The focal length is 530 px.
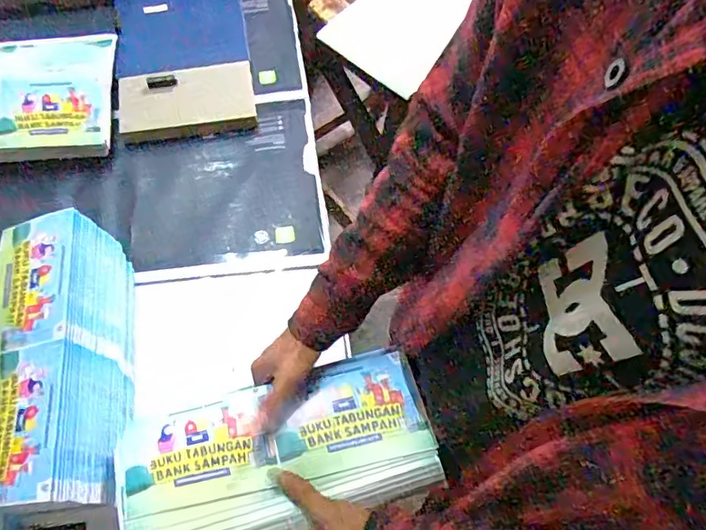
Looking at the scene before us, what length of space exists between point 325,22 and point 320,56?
0.07 m

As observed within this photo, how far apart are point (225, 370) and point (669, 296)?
602mm

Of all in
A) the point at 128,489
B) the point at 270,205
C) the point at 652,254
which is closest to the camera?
the point at 652,254

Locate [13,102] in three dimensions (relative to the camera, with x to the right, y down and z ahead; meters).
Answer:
(-0.497, -0.238, 0.720)

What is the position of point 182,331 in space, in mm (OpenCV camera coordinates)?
(-244, 94, 722)

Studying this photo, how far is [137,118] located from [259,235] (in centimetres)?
26.5

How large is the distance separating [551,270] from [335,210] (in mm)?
1209

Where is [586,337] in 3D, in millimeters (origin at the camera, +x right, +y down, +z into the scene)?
(124, 40, 307)

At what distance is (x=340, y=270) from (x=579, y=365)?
0.26 metres

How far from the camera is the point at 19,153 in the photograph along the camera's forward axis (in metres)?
0.73

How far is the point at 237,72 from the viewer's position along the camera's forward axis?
2.687ft

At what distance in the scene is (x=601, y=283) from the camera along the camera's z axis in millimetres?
295

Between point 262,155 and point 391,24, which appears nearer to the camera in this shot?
point 262,155

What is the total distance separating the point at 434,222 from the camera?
1.521ft

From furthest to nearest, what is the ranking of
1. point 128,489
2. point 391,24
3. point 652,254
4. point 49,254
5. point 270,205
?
point 391,24 > point 270,205 > point 49,254 > point 128,489 > point 652,254

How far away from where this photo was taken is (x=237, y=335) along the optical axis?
0.74 meters

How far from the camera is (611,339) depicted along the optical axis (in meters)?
0.29

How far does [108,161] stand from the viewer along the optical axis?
75.6cm

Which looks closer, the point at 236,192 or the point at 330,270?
the point at 330,270

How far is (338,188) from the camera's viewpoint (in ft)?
4.98

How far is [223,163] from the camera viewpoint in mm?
775

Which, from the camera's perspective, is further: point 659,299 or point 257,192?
point 257,192

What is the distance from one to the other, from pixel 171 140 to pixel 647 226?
0.68m
